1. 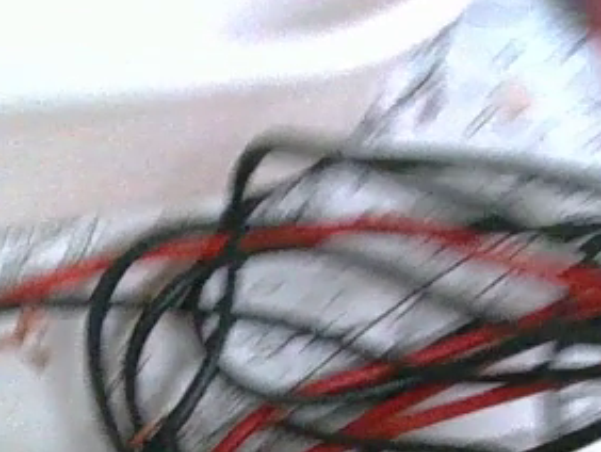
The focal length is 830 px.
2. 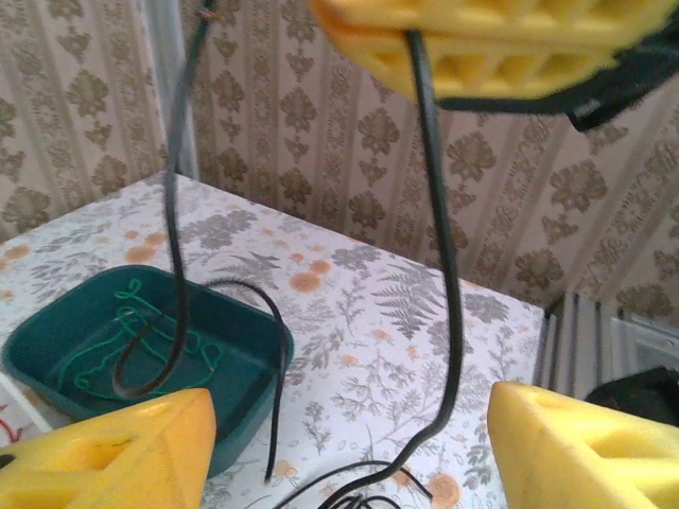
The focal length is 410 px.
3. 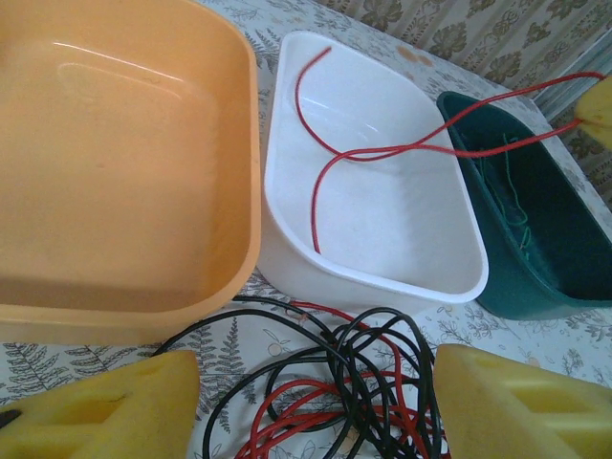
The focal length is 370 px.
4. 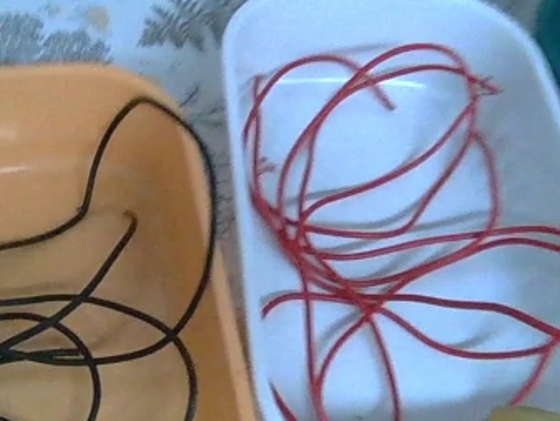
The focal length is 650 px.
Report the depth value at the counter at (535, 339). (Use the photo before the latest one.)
335 mm.
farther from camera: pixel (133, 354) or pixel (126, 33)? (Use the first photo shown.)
Pixel (126, 33).
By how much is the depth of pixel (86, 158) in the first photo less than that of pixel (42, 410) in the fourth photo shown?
125 mm.
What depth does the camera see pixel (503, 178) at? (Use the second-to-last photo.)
453 mm.
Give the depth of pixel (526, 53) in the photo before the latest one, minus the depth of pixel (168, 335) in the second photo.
209 mm.
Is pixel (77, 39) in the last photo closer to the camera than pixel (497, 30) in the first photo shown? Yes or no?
No.
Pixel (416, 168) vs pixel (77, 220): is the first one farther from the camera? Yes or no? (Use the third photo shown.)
Yes.
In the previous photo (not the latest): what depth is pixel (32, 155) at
217 mm.
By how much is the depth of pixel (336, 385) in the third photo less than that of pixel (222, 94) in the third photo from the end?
504 mm.
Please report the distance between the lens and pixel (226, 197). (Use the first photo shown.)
174 mm.
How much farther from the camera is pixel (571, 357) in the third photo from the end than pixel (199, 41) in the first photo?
313 mm.
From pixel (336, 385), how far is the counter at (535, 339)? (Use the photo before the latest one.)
228 mm.
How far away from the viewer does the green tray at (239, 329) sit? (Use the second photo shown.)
442 mm.
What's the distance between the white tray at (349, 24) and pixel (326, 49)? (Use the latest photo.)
19 mm.
